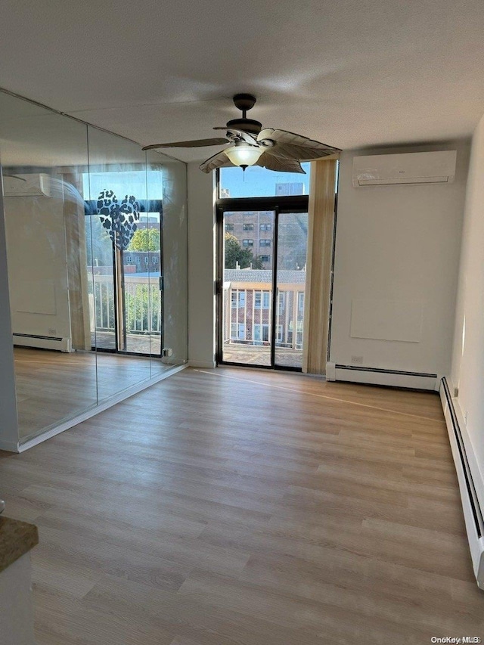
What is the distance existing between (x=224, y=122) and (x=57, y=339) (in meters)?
2.30

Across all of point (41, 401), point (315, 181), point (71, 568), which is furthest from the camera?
point (315, 181)

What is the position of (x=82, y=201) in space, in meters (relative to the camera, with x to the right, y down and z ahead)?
(-1.35, -1.03, 3.75)

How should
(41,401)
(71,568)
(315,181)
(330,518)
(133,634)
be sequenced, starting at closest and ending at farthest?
(133,634)
(71,568)
(330,518)
(41,401)
(315,181)

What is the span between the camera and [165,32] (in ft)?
7.34

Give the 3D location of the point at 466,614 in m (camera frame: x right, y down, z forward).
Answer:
(0.94, 1.22, 1.86)

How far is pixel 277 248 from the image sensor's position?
5379 mm

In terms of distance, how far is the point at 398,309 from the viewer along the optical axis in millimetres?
4812

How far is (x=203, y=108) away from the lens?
340 cm

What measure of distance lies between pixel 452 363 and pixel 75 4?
165 inches

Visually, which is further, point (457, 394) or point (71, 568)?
point (457, 394)

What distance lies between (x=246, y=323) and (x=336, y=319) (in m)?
1.26

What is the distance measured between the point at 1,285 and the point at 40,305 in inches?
13.7

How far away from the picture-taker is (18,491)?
274 centimetres

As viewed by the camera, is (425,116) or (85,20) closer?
(85,20)

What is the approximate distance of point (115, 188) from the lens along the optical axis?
164 inches

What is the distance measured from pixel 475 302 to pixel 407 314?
61.9 inches

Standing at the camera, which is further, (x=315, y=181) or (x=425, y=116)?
(x=315, y=181)

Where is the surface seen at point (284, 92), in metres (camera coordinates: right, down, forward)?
(0.30, -1.59, 3.06)

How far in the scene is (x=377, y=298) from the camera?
4.88 m

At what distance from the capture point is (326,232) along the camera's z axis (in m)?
5.05

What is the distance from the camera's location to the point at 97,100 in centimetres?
326

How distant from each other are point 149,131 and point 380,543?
374 cm
